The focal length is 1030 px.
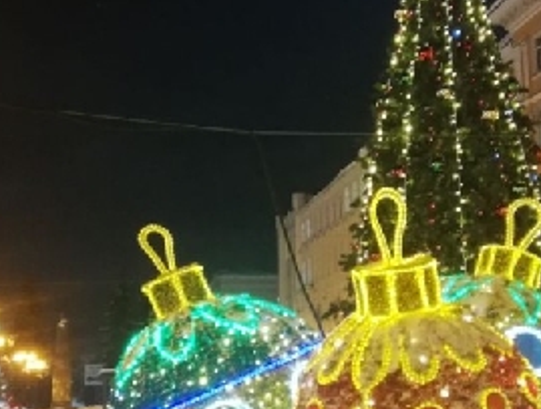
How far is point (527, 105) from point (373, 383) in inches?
1370

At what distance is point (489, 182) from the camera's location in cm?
1303

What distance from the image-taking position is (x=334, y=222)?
6478cm

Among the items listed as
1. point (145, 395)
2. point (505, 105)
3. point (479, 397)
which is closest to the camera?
point (479, 397)

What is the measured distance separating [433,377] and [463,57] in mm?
9010

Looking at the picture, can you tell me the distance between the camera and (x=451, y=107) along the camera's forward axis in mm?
13450

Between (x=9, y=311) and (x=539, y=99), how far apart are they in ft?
163

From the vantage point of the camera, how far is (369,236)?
14290mm

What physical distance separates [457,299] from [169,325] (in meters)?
2.11

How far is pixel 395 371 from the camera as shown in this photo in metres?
5.52

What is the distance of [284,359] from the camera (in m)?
7.23

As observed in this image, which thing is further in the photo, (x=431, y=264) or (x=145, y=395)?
(x=145, y=395)

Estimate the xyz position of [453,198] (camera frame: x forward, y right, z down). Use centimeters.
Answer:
(1301, 233, -8)

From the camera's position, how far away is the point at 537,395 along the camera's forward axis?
5.76 metres

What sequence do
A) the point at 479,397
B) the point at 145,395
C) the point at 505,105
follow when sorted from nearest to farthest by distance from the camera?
the point at 479,397 < the point at 145,395 < the point at 505,105

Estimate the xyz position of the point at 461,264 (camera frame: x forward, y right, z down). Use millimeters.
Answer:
(12693, 2378, 752)

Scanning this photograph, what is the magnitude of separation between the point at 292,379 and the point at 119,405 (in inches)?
50.1

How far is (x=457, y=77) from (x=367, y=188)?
1915 millimetres

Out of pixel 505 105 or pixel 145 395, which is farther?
pixel 505 105

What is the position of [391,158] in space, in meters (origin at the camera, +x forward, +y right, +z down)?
(13.67, 1.61, -0.61)

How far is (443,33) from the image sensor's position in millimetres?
13811

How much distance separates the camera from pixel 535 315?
24.8 feet
